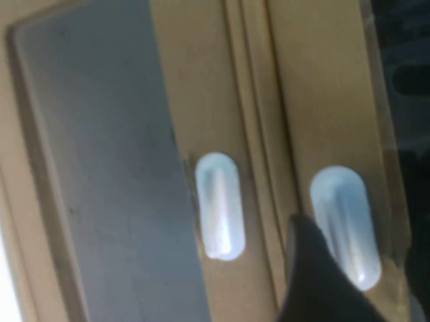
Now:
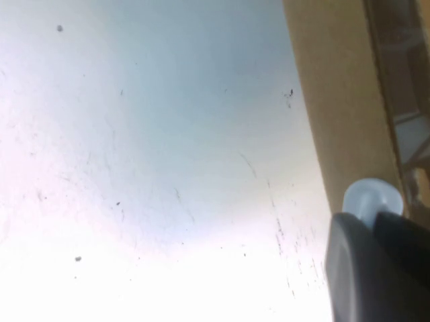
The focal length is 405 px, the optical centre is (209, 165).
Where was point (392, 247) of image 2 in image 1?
on the gripper
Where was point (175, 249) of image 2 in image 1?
out of view
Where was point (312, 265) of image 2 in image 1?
out of view
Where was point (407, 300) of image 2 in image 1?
on the gripper
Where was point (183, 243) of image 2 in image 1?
out of view
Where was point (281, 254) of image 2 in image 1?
out of view
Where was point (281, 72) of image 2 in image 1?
out of view
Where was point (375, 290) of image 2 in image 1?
on the gripper
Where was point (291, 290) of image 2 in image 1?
out of view
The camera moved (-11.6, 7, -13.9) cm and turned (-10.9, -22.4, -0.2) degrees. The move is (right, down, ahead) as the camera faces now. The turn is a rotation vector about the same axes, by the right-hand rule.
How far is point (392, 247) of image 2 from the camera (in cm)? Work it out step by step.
Match in image 1: it moves with the camera, so can't triangulate
Depth ≈ 10.2 cm
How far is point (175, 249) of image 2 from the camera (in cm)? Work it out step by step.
Match in image 1: out of view, so can't triangulate
Depth ≈ 26.9 cm
